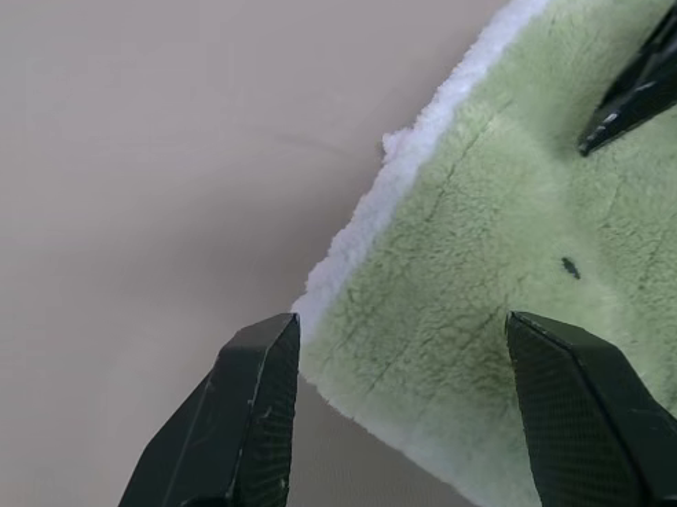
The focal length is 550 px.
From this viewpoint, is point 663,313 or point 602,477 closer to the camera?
point 602,477

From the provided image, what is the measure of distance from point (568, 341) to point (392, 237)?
0.140ft

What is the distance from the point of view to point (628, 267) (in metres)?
0.113

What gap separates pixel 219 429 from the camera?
66 mm

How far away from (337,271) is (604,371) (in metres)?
0.054

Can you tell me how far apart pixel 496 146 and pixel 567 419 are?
0.066 m

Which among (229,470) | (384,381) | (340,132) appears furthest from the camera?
(340,132)

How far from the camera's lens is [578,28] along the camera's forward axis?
0.131m

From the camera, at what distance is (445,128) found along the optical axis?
0.119 m

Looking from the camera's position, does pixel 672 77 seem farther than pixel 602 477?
Yes

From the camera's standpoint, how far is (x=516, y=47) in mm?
130

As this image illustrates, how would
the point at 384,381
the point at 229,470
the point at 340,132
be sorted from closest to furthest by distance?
the point at 229,470 < the point at 384,381 < the point at 340,132

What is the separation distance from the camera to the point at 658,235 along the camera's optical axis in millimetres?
116

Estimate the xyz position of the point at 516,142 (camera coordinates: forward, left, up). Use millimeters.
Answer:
(122, -40, 25)

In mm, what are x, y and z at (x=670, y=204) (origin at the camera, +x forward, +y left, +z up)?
(119, -74, 11)

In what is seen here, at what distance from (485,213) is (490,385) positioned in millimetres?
36

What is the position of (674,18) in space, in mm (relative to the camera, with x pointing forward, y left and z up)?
(114, -71, 50)

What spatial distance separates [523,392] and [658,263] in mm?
50

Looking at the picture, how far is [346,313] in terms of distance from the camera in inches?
4.22

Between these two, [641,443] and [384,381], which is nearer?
[641,443]

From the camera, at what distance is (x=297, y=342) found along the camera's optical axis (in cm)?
9.0

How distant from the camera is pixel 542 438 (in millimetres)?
83
